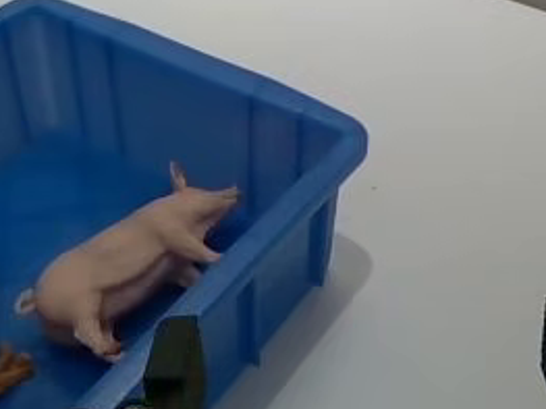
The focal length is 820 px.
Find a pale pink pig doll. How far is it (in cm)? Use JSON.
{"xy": [119, 266], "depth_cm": 30.1}
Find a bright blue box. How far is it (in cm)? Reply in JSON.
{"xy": [9, 140], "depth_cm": 37.4}
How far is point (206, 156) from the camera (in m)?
0.355
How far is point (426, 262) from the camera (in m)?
0.356
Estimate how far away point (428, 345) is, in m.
0.321
